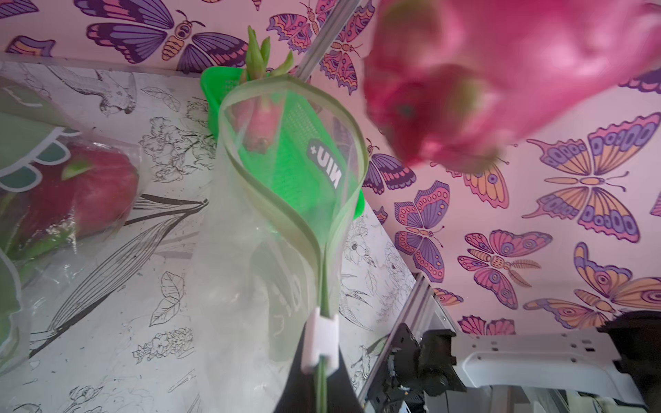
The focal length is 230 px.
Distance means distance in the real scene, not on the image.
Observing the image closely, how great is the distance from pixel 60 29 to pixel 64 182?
0.999 feet

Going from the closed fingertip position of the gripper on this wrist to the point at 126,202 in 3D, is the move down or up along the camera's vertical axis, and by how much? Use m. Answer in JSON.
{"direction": "up", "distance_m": 0.050}

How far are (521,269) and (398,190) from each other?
13.76 inches

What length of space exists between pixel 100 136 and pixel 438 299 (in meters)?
0.881

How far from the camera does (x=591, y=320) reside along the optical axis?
0.518 m

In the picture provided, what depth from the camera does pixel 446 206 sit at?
2.096ft

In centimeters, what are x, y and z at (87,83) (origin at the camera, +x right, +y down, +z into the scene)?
(-38.4, -18.4, 38.1)

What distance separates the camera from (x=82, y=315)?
26.4 cm

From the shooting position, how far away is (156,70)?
0.490m

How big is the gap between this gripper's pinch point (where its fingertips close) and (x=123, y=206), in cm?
31.0

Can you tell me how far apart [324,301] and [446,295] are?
75.5cm

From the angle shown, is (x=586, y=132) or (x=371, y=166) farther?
(x=371, y=166)

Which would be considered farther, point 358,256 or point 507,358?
point 358,256

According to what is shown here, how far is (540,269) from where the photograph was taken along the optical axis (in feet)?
1.803

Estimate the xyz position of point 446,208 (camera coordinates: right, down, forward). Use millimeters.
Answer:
(350, 16, 640)

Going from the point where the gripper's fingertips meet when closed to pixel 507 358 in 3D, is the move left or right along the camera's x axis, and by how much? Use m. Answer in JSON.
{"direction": "right", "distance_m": 0.277}

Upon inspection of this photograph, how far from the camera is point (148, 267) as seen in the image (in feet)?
1.055

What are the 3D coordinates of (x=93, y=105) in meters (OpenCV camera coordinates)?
(-0.364, -0.145, 0.372)

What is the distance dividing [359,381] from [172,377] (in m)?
0.321

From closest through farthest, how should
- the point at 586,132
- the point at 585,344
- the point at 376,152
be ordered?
the point at 585,344, the point at 586,132, the point at 376,152

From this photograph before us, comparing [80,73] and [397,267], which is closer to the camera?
[80,73]

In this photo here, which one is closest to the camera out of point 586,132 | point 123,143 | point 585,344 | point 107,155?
point 107,155

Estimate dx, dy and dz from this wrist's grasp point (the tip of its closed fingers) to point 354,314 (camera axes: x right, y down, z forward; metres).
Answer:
(0.076, 0.178, 0.410)

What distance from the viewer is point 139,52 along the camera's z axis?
0.455m

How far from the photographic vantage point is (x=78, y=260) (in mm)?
281

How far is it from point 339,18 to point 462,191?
0.565 metres

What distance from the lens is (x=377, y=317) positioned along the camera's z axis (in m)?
0.540
